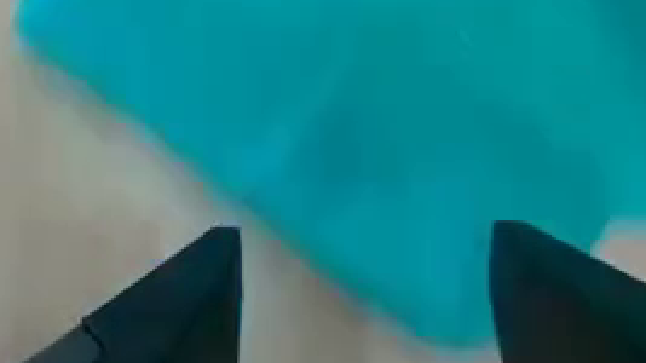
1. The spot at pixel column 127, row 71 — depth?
14.0 cm
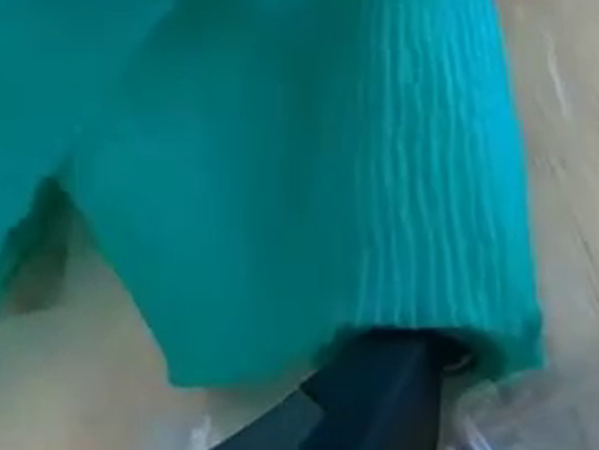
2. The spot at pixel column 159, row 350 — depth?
13.5 cm
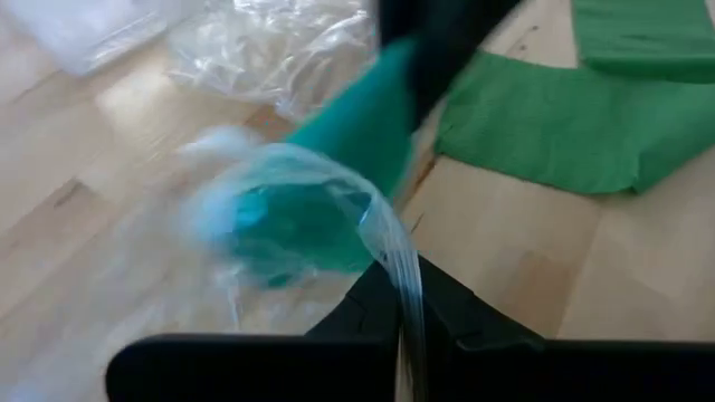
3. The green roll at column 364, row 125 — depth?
12.6 cm
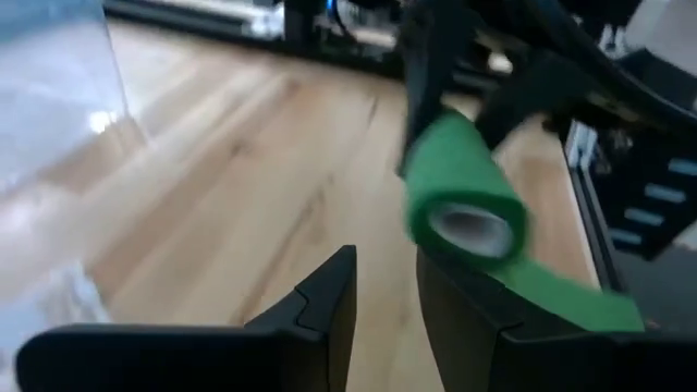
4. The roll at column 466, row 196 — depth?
10.7 cm
